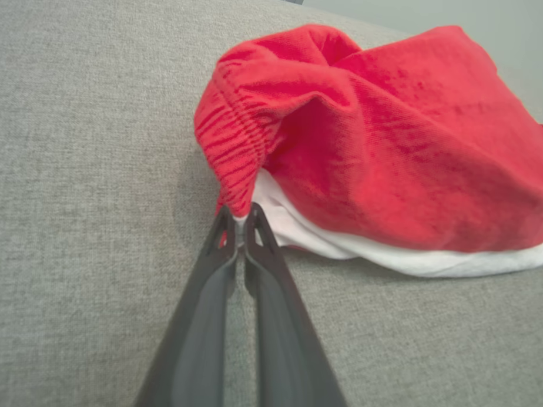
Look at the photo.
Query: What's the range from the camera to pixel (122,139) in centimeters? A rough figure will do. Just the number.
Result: 12
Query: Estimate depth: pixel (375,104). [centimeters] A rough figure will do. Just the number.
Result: 10
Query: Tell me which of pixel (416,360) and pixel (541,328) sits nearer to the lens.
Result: pixel (416,360)
